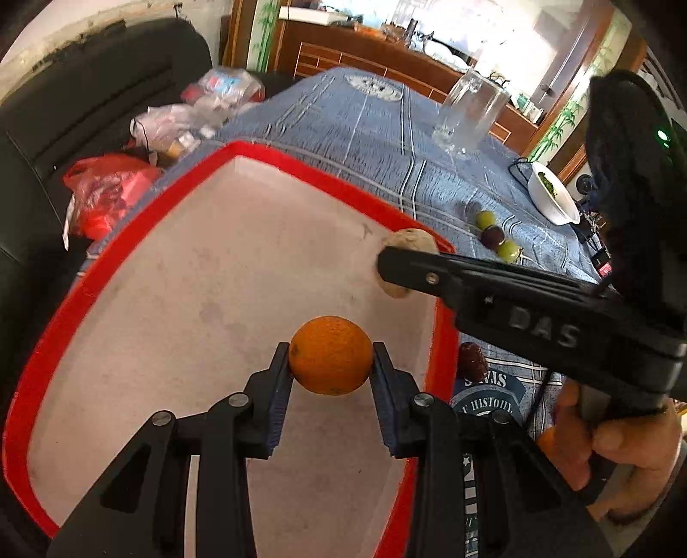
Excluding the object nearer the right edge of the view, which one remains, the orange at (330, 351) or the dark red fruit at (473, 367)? The orange
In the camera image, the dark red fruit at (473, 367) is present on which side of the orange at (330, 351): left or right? Right
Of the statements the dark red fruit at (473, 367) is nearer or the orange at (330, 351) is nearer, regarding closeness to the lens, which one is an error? The dark red fruit is nearer
